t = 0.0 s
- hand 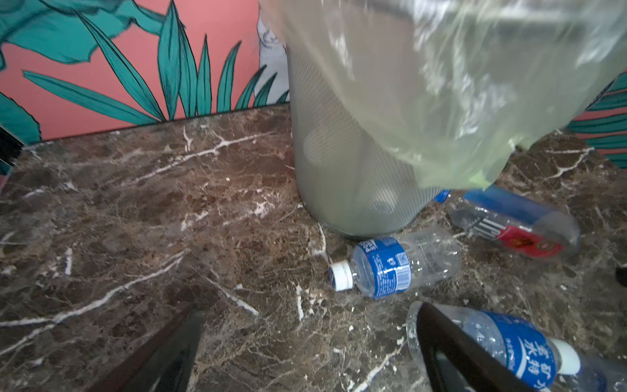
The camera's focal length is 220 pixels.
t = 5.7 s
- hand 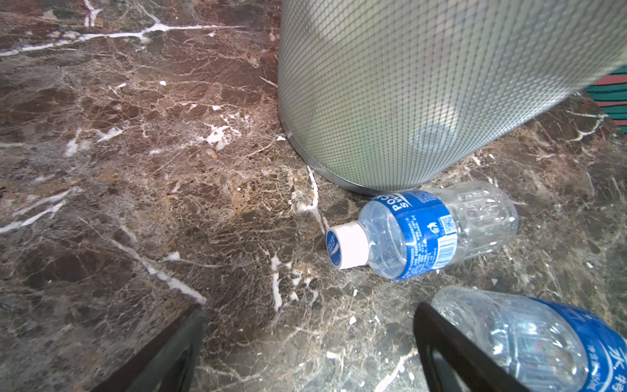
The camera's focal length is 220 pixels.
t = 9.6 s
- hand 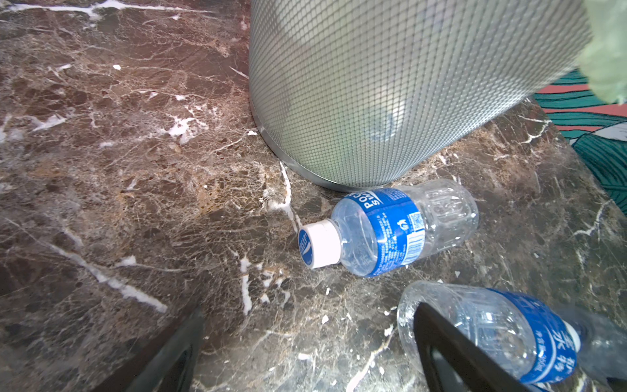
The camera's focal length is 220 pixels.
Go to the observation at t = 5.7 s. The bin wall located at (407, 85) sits 12.2 cm from the camera.
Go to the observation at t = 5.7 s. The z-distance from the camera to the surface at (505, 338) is 14.1 cm.
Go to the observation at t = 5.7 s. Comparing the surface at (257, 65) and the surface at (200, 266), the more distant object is the surface at (257, 65).
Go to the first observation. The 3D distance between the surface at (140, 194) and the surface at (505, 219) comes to 55.3 cm.
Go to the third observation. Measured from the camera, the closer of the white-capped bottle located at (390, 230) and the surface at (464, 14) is the surface at (464, 14).
